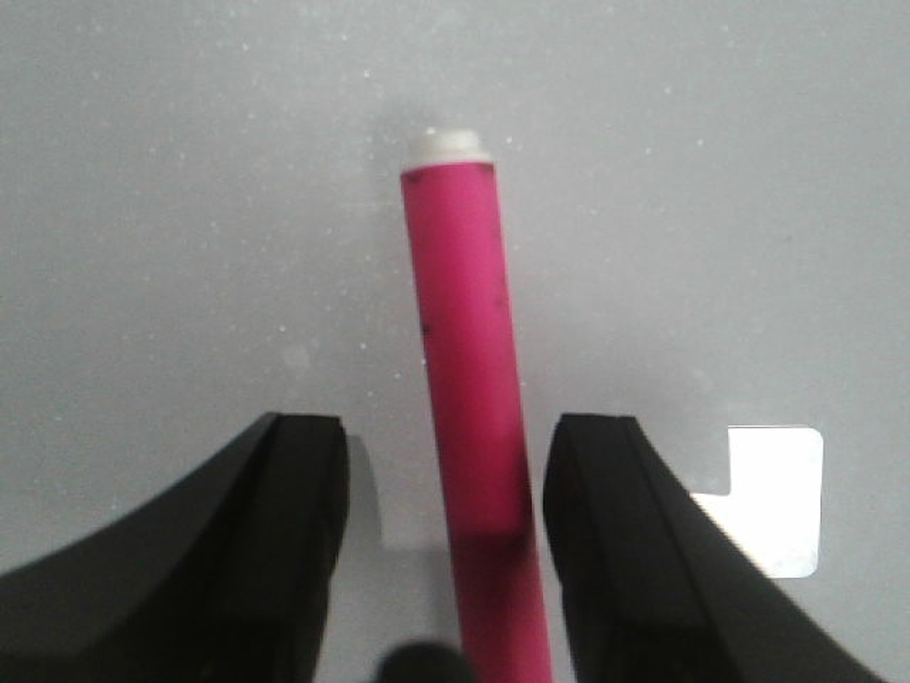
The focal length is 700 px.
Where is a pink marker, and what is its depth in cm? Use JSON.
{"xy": [450, 177], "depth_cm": 10.1}
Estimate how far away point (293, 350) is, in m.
0.121
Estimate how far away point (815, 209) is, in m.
0.118
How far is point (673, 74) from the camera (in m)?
0.116
